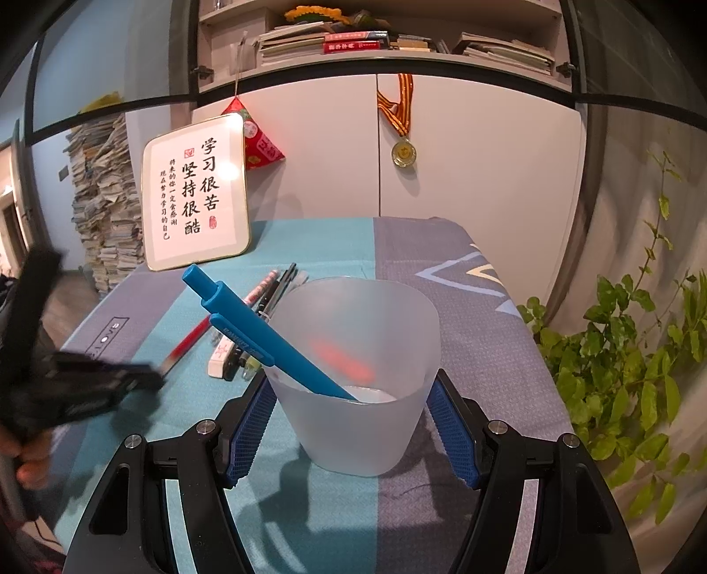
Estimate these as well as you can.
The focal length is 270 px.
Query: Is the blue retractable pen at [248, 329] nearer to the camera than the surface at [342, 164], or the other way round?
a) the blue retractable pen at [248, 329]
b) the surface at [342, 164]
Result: a) the blue retractable pen at [248, 329]
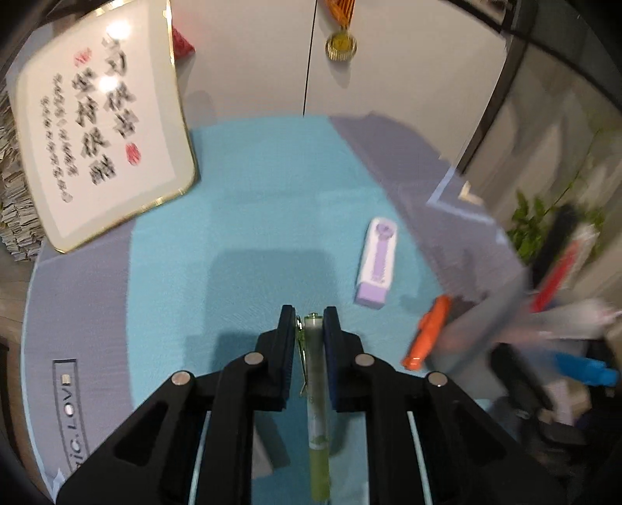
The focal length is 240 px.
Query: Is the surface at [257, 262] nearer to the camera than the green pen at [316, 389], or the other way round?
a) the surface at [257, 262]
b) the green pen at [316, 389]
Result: b) the green pen at [316, 389]
